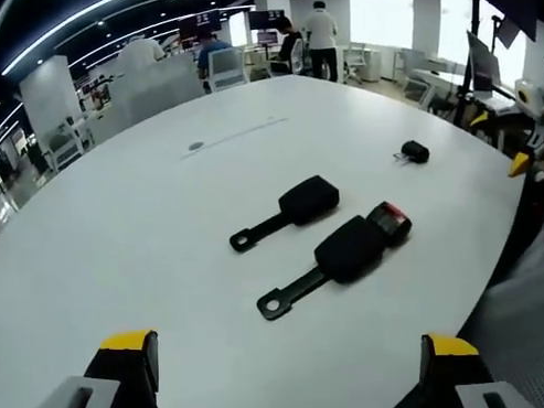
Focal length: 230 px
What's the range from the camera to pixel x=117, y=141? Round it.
Approx. 29 inches.

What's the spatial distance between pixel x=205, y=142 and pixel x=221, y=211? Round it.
Approx. 11 inches.

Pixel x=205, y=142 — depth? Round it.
Approx. 21 inches.

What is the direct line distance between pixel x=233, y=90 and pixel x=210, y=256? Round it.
Approx. 34 inches.

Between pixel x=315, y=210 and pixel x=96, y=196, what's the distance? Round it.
Approx. 20 inches.

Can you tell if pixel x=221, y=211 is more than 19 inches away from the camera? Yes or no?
No.

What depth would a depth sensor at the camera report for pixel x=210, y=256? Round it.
Approx. 11 inches.

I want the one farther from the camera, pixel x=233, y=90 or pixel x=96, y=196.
Pixel x=233, y=90.

